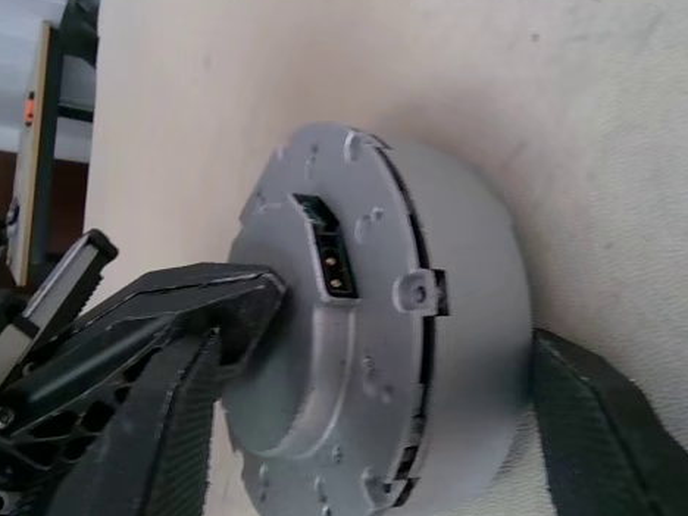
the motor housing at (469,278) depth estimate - 9.7 centimetres
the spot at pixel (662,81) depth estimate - 9.5 centimetres
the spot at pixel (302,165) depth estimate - 12.9 centimetres
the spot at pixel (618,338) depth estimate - 9.5 centimetres
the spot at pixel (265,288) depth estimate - 11.4 centimetres
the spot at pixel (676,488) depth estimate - 6.9 centimetres
